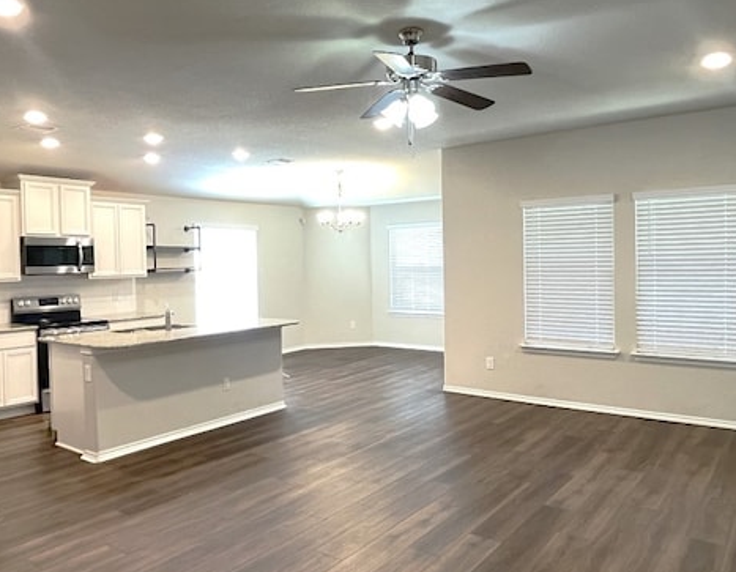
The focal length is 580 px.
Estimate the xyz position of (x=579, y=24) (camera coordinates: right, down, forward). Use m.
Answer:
(1.11, -1.38, 3.04)

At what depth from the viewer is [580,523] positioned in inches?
130

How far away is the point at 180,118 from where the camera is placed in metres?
4.66

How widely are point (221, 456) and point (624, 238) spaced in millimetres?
4075

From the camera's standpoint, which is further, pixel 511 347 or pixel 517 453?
pixel 511 347

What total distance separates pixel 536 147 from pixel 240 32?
3.69 meters

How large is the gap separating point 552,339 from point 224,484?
3523 millimetres

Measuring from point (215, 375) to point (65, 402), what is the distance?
124 cm

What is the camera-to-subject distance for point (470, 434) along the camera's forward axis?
501 centimetres

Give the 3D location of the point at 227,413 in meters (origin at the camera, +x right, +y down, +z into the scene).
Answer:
(-1.33, 1.21, 5.53)

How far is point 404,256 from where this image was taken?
996 centimetres

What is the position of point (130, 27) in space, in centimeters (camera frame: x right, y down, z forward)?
(-119, -130, 291)

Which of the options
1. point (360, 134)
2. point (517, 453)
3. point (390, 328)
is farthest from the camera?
point (390, 328)

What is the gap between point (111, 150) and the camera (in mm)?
5729

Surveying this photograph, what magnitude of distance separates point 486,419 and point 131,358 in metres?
3.18

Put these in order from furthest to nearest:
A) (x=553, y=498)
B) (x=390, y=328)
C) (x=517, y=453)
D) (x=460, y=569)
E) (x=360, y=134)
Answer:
(x=390, y=328) > (x=360, y=134) > (x=517, y=453) > (x=553, y=498) > (x=460, y=569)

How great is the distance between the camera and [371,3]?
2.72 metres

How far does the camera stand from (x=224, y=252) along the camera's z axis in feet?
30.3

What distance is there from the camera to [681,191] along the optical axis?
16.7 ft

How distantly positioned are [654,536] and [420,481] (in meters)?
1.46

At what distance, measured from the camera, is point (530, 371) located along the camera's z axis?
19.8ft

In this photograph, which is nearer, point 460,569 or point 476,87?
point 460,569

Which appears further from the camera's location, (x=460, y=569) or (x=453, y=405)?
(x=453, y=405)
